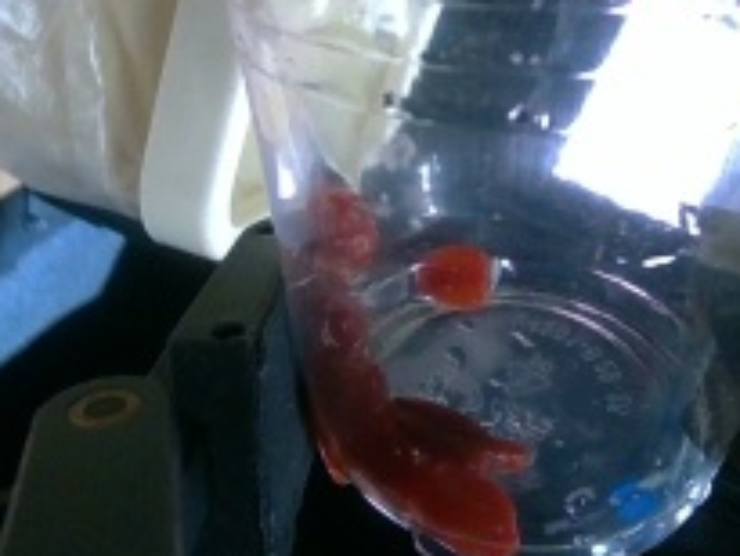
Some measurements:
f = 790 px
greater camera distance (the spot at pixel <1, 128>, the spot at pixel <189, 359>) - The spot at pixel <1, 128>.
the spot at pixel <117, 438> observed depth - 66mm.
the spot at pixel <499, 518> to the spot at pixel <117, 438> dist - 36mm.
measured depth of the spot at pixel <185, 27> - 144mm.
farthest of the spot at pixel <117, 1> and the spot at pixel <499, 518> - The spot at pixel <117, 1>.
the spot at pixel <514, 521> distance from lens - 77mm.
